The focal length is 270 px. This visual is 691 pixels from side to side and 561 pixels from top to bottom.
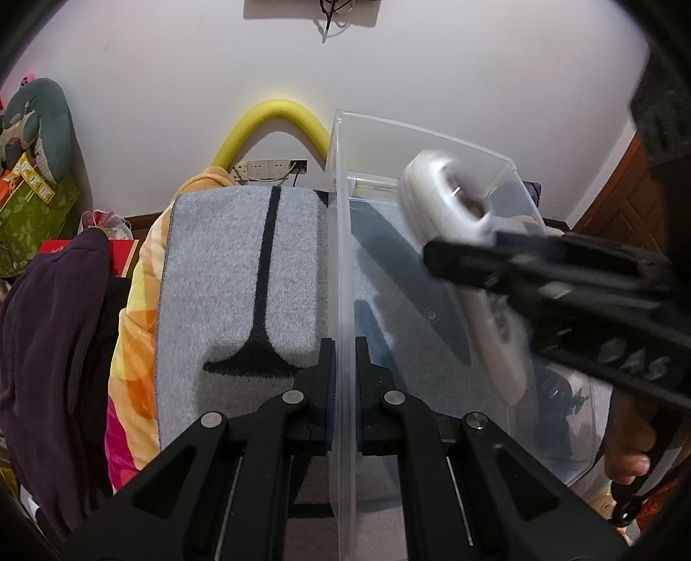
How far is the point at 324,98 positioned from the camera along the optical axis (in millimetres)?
776

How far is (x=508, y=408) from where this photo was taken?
0.161 m

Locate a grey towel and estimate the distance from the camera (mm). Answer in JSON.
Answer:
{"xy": [242, 267], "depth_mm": 169}

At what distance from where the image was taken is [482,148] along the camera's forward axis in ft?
0.606

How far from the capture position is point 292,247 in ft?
0.609

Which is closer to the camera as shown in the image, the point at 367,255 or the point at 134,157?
the point at 367,255

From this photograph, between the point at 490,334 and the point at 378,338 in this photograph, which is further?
the point at 378,338

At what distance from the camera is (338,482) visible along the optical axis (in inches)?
3.24

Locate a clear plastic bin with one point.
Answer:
[432, 143]

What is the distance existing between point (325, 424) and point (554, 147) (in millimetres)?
1691

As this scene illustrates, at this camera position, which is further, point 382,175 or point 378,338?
point 382,175

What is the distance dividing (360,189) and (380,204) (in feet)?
0.072

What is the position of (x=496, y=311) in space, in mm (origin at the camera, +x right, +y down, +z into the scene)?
(72, 16, 113)

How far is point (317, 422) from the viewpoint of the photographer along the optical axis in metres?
0.070

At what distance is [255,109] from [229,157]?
20.7 cm

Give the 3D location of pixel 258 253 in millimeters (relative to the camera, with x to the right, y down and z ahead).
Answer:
(-61, -17, 177)

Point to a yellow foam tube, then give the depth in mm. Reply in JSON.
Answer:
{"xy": [277, 111], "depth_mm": 743}

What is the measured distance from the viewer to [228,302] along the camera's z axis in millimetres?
157

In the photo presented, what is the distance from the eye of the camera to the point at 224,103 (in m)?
0.703

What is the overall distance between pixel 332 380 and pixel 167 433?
4.92 inches

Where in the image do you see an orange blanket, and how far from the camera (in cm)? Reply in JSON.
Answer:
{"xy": [134, 345], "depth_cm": 21.3}
